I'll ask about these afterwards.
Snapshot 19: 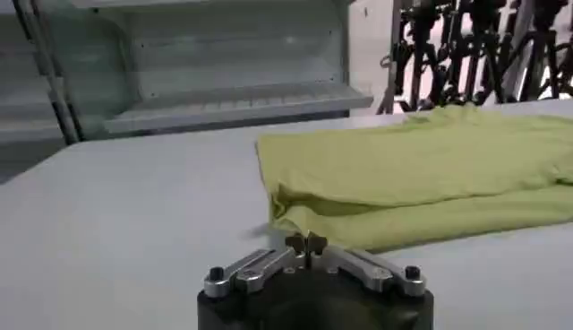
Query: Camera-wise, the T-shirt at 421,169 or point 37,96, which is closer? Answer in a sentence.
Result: Depth-wise, of the T-shirt at 421,169 and point 37,96, the nearer is the T-shirt at 421,169.
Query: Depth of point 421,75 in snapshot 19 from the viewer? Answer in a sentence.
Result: Measured from the camera, point 421,75 in snapshot 19 is 1133 mm away.
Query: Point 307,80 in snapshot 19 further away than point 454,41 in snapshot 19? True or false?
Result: True
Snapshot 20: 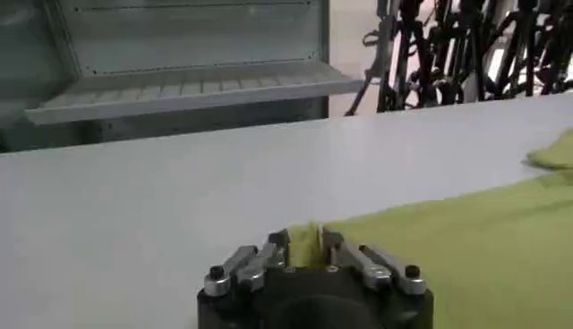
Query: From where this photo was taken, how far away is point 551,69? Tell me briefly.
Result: Point 551,69 has a depth from the camera of 1162 mm.
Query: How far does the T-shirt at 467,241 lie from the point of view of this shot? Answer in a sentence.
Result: The distance from the camera to the T-shirt at 467,241 is 220 mm.
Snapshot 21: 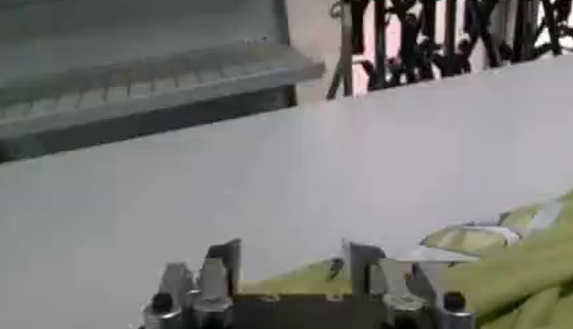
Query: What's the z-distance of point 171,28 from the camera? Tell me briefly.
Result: The depth of point 171,28 is 1305 mm.
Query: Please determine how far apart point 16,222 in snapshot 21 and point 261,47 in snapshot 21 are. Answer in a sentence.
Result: Going straight from point 16,222 in snapshot 21 to point 261,47 in snapshot 21 covers 1015 mm.
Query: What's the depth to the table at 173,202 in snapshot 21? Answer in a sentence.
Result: The distance from the camera to the table at 173,202 in snapshot 21 is 428 mm.
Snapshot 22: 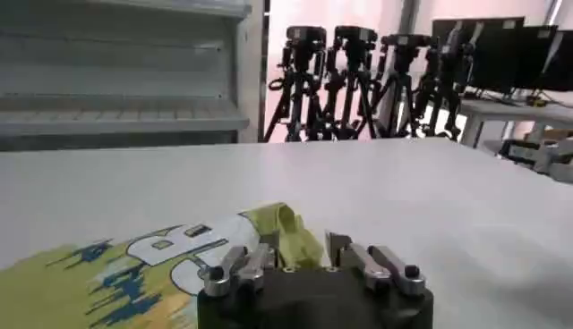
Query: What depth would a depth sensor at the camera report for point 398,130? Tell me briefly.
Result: Point 398,130 is at a depth of 1484 mm.
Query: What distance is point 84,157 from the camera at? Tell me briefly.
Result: The picture puts point 84,157 at a depth of 479 mm.
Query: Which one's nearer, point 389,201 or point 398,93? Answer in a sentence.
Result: Point 389,201 and point 398,93 differ in depth, and the closer of them is point 389,201.
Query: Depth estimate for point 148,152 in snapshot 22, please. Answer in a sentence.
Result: The picture puts point 148,152 in snapshot 22 at a depth of 523 mm.
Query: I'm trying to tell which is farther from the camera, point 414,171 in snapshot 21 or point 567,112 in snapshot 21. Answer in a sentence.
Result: As for point 414,171 in snapshot 21 and point 567,112 in snapshot 21, the farther away is point 567,112 in snapshot 21.
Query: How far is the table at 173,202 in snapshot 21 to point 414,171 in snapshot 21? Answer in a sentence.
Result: The distance from the table at 173,202 in snapshot 21 to point 414,171 in snapshot 21 is 238 mm.
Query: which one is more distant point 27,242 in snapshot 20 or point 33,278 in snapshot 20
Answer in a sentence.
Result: When point 27,242 in snapshot 20 and point 33,278 in snapshot 20 are compared by camera distance, the farther is point 27,242 in snapshot 20.
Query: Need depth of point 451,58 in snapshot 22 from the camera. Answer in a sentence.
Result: The camera sees point 451,58 in snapshot 22 at a depth of 1419 mm.
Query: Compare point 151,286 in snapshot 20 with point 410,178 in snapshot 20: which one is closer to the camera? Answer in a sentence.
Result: In the depth comparison of point 151,286 in snapshot 20 and point 410,178 in snapshot 20, the closer one is point 151,286 in snapshot 20.
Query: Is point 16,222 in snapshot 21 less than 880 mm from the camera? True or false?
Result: True
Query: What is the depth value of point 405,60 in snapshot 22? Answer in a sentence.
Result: The camera is separated from point 405,60 in snapshot 22 by 1384 mm.
